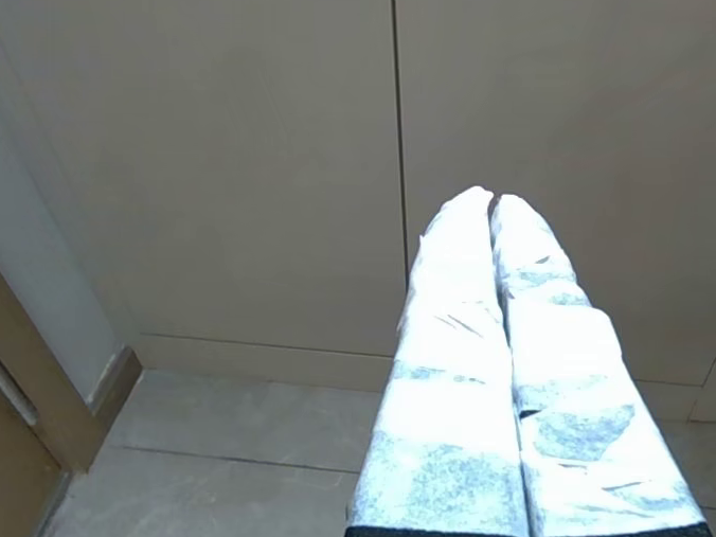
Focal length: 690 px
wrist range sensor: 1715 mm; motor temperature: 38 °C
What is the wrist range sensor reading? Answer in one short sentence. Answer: The wrist range sensor reads 1715 mm.
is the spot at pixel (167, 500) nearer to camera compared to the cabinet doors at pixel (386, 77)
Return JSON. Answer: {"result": false}
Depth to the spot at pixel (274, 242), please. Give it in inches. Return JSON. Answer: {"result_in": 39.6}
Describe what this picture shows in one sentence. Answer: Two pale, wrapped gripper fingers point toward plain beige panels that meet a grey tiled floor, with a brown wooden frame at the lower left.
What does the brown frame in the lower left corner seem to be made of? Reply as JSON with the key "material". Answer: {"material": "wood"}
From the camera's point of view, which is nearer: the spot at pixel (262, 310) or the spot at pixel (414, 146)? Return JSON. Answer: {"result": "spot at pixel (414, 146)"}
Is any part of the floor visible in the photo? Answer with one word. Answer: Yes
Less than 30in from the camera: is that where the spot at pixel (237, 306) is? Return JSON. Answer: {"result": false}
